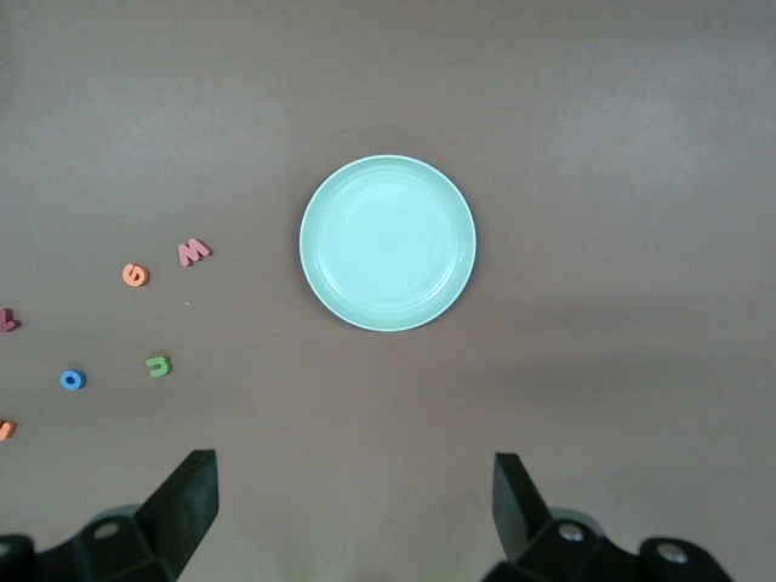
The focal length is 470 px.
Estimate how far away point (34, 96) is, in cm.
51.7
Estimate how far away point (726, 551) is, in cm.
63.0
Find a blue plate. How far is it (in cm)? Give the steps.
Location: (386, 237)
Edges: (300, 243), (475, 243)
Size in pixels = 475 - 300 = 175 px
Actual size ≈ 19.9 cm
Depth = focal length * actual size / size in pixels = 470 * 19.9 / 175 = 53.4 cm
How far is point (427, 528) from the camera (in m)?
0.624
